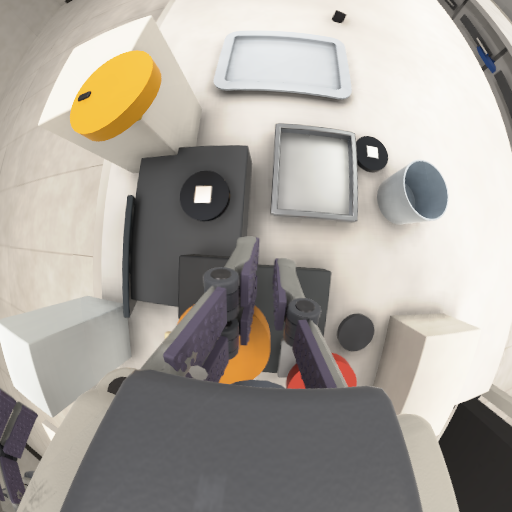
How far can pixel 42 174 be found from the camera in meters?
1.198

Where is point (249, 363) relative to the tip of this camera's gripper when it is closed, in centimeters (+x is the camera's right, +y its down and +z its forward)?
(-1.0, 6.0, 1.6)

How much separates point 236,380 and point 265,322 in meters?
0.050

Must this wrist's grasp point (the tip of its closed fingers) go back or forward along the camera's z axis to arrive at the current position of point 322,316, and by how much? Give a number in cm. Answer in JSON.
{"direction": "forward", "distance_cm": 11.1}

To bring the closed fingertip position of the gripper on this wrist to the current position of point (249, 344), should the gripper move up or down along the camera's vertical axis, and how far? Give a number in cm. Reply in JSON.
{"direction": "down", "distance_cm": 4.5}

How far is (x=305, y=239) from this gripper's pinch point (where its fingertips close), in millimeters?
159

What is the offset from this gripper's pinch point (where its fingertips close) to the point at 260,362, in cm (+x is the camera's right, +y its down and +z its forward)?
(-0.2, 5.9, 1.6)

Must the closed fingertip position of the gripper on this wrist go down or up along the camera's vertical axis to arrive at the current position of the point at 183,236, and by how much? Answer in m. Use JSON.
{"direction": "up", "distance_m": 0.036}

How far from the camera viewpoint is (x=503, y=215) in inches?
9.67

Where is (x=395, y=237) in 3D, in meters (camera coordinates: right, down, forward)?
(0.190, -0.025, 0.267)

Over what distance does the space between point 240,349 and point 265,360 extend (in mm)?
19

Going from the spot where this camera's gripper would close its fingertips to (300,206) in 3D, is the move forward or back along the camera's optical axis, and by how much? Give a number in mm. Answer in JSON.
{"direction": "forward", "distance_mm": 135}

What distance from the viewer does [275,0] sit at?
0.257 meters

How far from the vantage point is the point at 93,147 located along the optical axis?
0.181 metres

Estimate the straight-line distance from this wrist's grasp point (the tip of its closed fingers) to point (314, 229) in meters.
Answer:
0.165

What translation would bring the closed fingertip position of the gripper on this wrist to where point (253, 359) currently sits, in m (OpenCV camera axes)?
(-0.007, 0.057, 0.016)

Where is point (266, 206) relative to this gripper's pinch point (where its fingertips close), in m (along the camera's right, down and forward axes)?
(0.008, -0.078, 0.145)

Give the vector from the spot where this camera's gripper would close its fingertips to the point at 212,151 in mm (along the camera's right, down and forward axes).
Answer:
(-52, -129, 92)

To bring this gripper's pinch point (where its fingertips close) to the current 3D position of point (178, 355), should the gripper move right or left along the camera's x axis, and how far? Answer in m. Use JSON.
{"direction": "left", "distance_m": 0.026}
